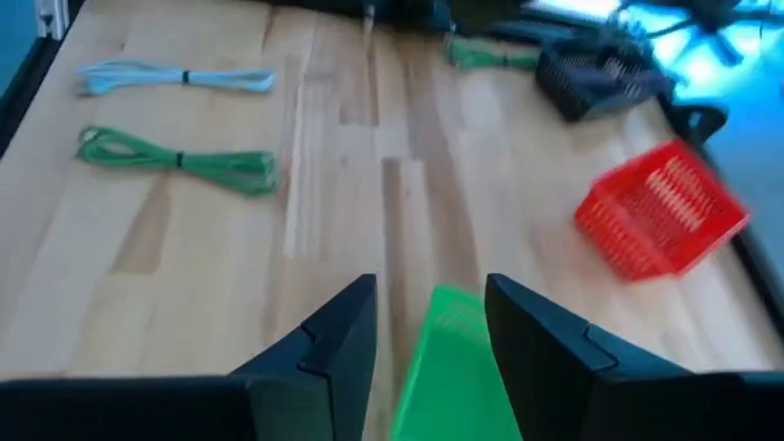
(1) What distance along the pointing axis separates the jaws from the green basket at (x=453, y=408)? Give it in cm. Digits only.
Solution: 13.6
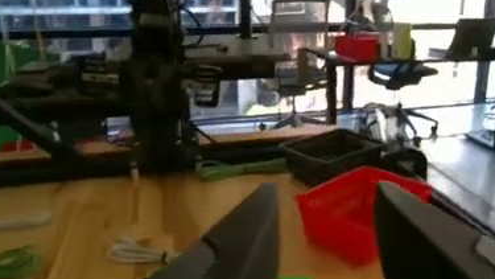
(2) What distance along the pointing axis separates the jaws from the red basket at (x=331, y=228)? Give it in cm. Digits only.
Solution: 32.7
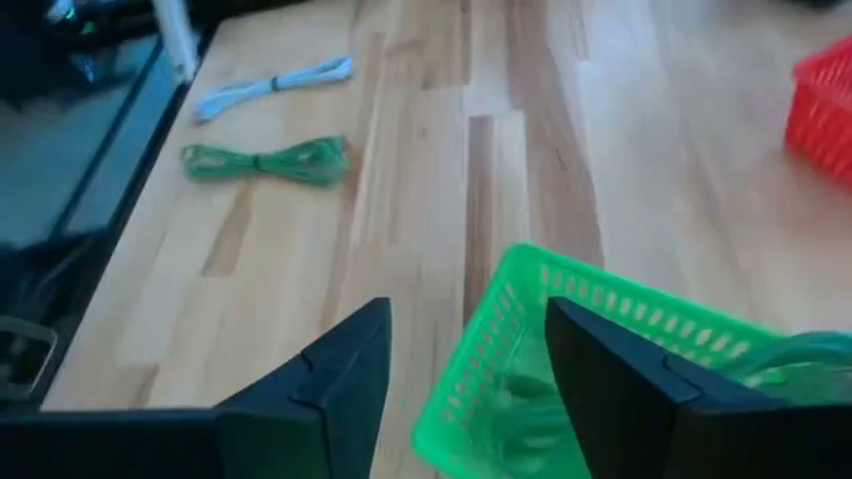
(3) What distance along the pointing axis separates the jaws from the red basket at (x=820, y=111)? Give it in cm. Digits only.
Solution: 15.1
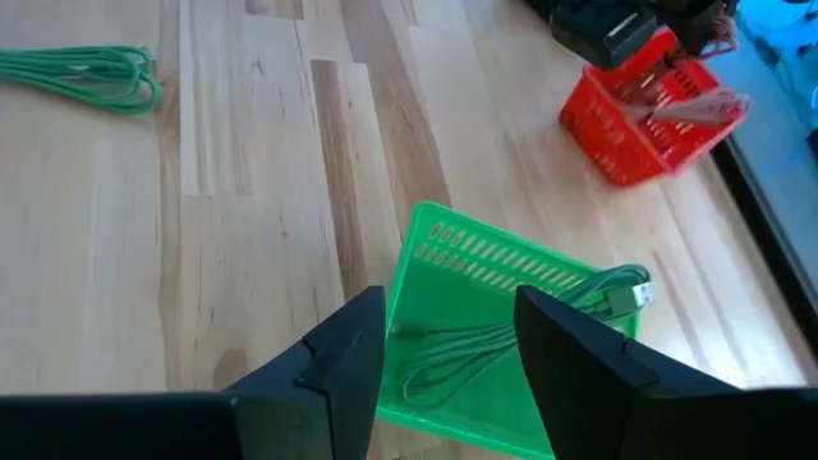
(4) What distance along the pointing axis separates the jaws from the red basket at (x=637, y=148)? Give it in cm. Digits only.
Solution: 23.2
